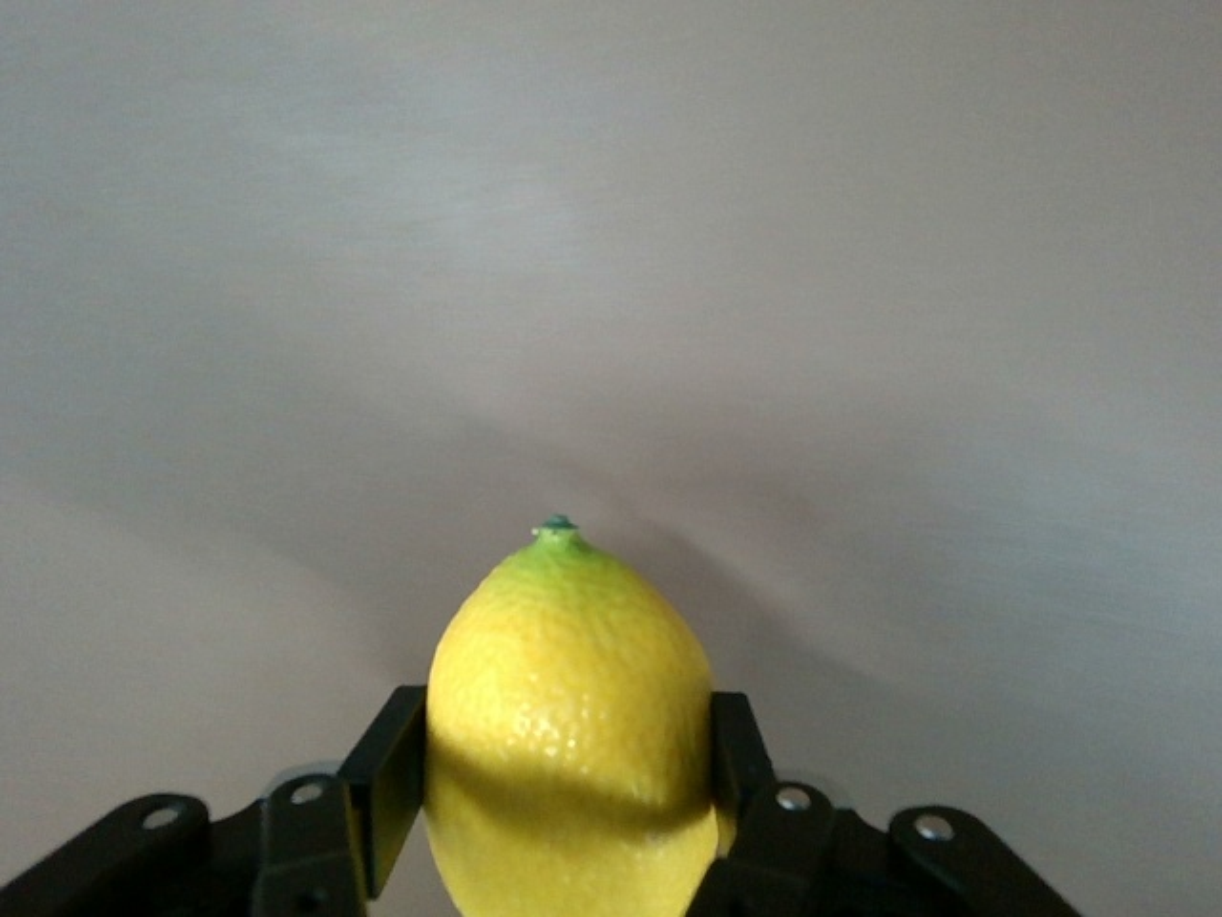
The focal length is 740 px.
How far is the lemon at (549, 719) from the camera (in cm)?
13.6
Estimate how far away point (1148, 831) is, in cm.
20.8
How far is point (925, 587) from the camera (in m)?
0.202
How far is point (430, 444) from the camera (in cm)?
20.6
